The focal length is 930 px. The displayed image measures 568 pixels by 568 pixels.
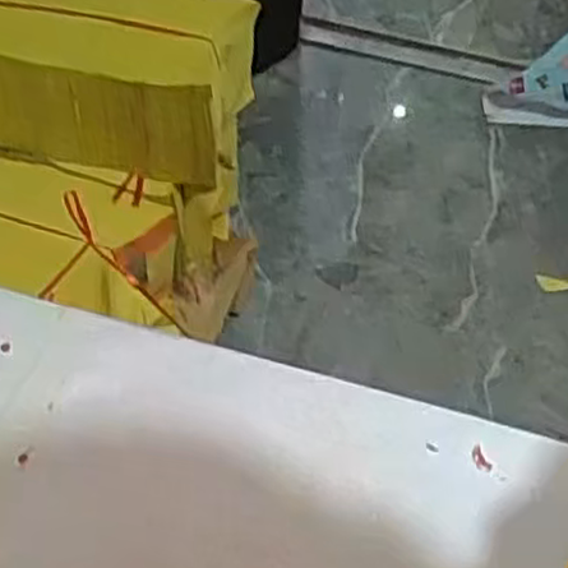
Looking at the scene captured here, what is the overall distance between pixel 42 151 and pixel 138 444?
0.916m

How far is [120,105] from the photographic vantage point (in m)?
1.207

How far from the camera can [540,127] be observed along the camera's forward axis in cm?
222.8

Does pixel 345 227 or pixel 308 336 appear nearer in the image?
pixel 308 336

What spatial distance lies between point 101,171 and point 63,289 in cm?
23.6

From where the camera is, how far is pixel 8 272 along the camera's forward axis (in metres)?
1.249

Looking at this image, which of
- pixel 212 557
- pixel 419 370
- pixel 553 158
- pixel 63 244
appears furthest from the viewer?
pixel 553 158

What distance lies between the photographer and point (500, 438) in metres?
0.481

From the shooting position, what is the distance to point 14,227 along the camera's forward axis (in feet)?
3.965

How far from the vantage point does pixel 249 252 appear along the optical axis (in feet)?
5.441

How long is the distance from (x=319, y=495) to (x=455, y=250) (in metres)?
1.485

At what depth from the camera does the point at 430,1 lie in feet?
8.401

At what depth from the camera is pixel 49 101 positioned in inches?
48.03

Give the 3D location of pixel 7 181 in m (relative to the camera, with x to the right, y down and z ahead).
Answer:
(-0.372, -0.137, 1.244)

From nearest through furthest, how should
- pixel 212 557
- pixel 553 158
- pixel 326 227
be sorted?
pixel 212 557, pixel 326 227, pixel 553 158

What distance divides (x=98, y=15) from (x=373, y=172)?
3.166 feet

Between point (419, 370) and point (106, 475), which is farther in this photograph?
point (419, 370)

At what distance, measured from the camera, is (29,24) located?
47.63 inches

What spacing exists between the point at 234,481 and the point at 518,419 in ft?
4.169

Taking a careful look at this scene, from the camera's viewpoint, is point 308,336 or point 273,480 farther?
point 308,336

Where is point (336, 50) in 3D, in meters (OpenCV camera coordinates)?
(0.130, -0.585, 2.371)

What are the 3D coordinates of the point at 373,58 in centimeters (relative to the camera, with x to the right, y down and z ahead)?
(22.4, -56.7, 238.0)

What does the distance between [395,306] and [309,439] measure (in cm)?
131.4
